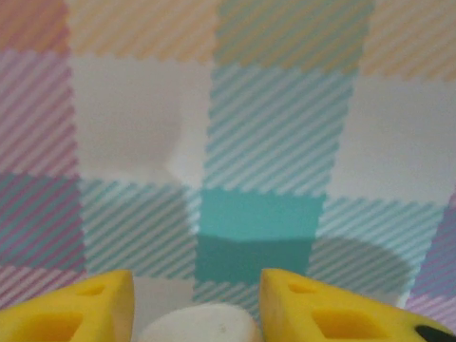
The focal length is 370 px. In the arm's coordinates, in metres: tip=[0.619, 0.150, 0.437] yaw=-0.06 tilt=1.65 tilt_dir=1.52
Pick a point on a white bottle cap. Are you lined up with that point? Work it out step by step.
White bottle cap: at (197, 341)
Spot straight below the gripper: (194, 304)
Error right in the picture ≈ 0.001 m
Error up in the picture ≈ -0.011 m
Picture right, in the arm's axes = (cos(yaw), sin(yaw)) = (cos(-0.06), sin(-0.06)) = (0.998, -0.060)
Picture up, in the arm's axes = (-sin(yaw), cos(yaw)) = (0.060, 0.998)
Move = error right × picture right + error up × picture up = 0.001 × (0.998, -0.060) + (-0.011) × (0.060, 0.998) = (0.000, -0.011) m
Target = tip + move = (0.619, 0.150) + (0.000, -0.011) = (0.619, 0.139) m
Distance to move = √(0.000² + (-0.011)²) = 0.011 m
Lined up (within 0.02 m)? 0.011 < 0.02, so yes
